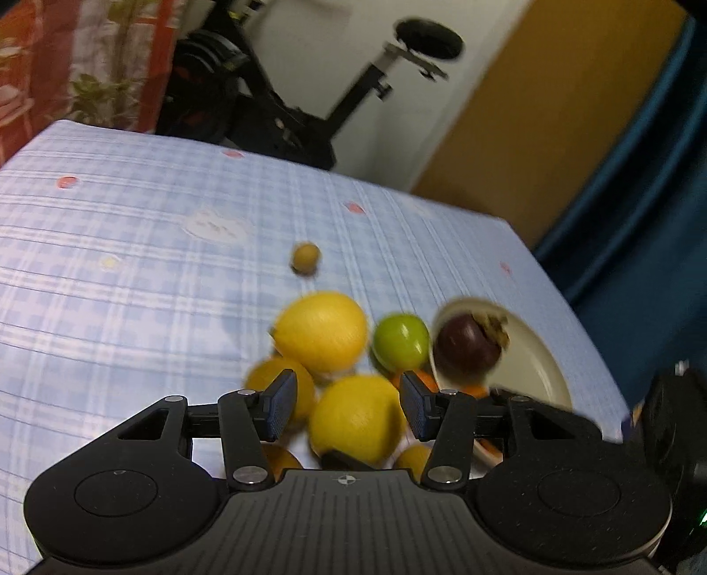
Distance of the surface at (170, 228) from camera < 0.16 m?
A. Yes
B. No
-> B
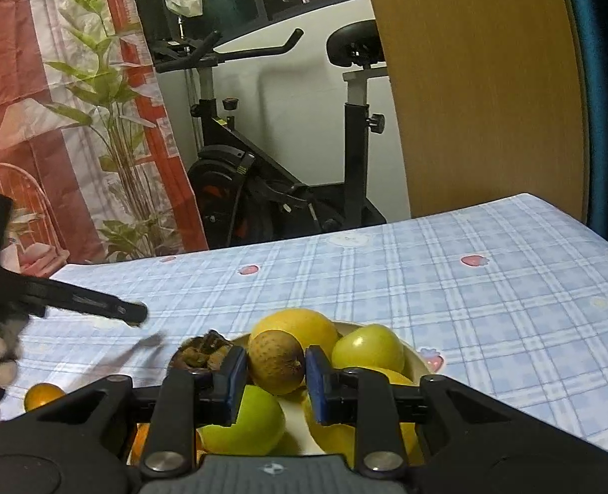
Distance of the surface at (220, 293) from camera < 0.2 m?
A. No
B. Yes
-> A
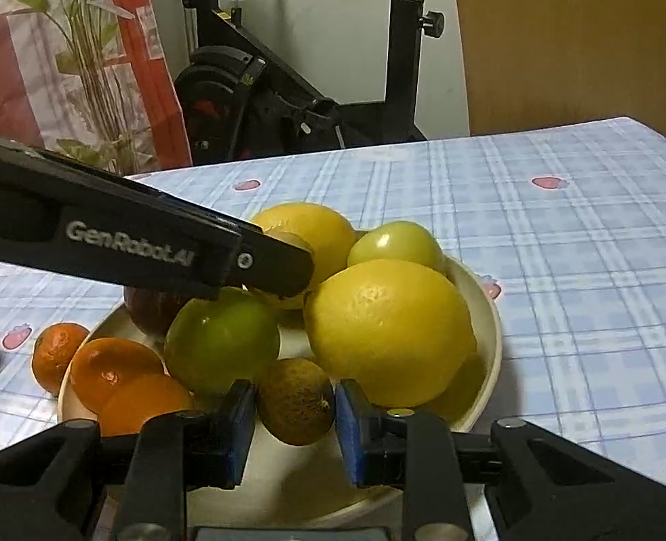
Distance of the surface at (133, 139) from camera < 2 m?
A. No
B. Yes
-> B
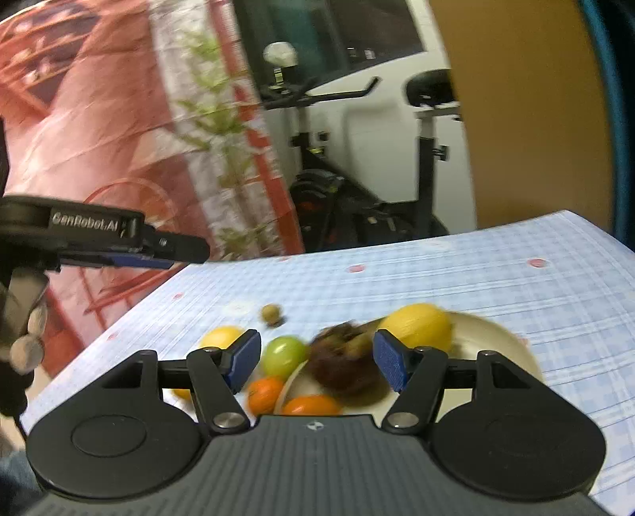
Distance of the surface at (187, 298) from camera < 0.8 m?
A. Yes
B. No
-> A
